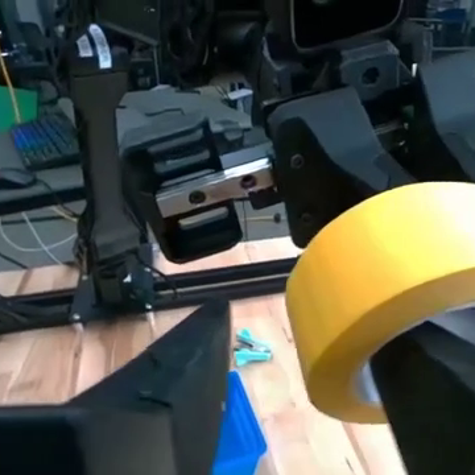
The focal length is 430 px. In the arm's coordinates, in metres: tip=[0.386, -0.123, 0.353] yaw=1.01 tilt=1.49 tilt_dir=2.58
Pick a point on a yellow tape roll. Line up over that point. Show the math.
Yellow tape roll: at (429, 255)
Where the gripper would land: (303, 311)
Gap right in the picture ≈ 0.021 m
Gap up in the picture ≈ -0.021 m, after correcting for the viewing angle (in raw pixels, the point is above the landing spot)
Picture right, in the arm's axes = (cos(yaw), sin(yaw)) = (cos(1.01), sin(1.01)) = (0.532, 0.847)
Picture up, in the arm's axes = (-sin(yaw), cos(yaw)) = (-0.847, 0.532)
Move = gap right × picture right + gap up × picture up = 0.021 × (0.532, 0.847) + (-0.021) × (-0.847, 0.532) = (0.029, 0.007) m
New position = tip + move = (0.386, -0.123) + (0.029, 0.007) = (0.415, -0.116) m
Length of the move = √(0.029² + 0.007²) = 0.030 m
Lined up to begin with (within 0.02 m)? 0.030 ≥ 0.02, so no
